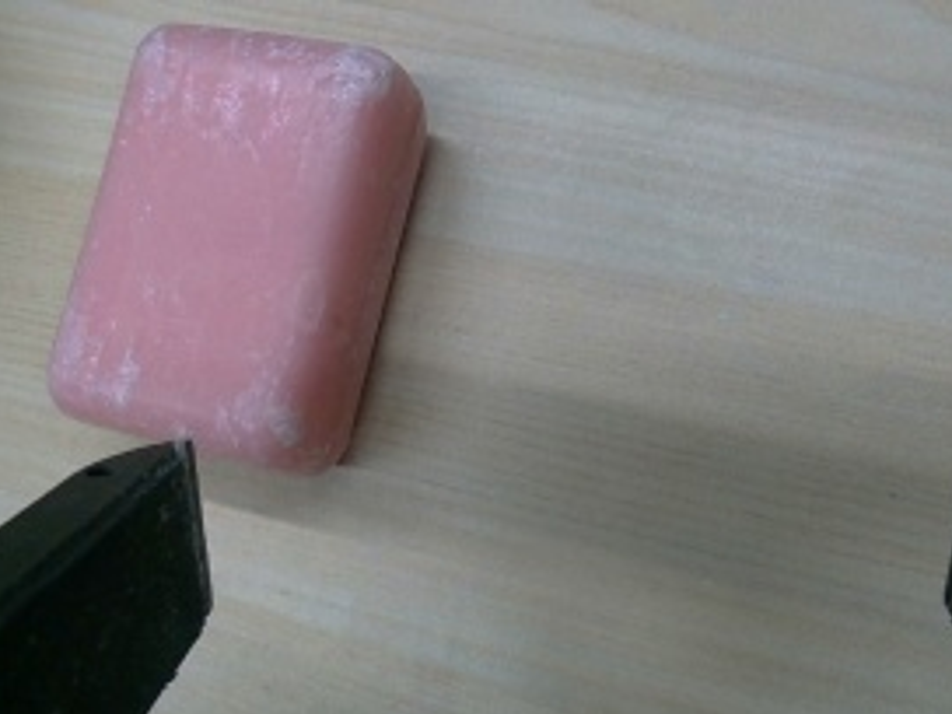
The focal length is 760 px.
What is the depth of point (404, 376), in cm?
15.2
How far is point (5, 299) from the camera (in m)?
0.17
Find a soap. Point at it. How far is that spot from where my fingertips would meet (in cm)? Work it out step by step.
Where the fingertips would meet: at (566, 463), depth ≈ 11.2 cm
Soap: at (239, 243), depth ≈ 13.1 cm
Ahead = object depth − fingertip depth = 13.1 − 11.2 = 1.9 cm
Right of the fingertips ≈ -5.5 cm
Down from the fingertips ≈ -3.7 cm
Total distance = √(ahead² + right² + down²) = √(1.9² + (-5.5)² + (-3.7)²) = 6.9 cm
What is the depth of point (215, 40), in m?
0.14
